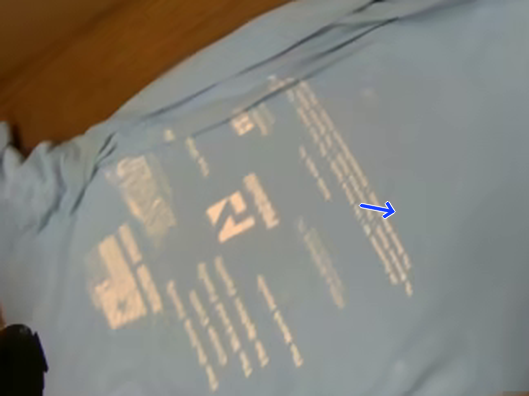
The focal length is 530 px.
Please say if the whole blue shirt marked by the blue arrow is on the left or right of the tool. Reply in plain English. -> Aligning the TCP with the whole blue shirt marked by the blue arrow requires a shift to the right.
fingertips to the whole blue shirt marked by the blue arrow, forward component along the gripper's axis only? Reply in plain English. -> The gripper's remaining advance to be level with the whole blue shirt marked by the blue arrow is 338 mm.
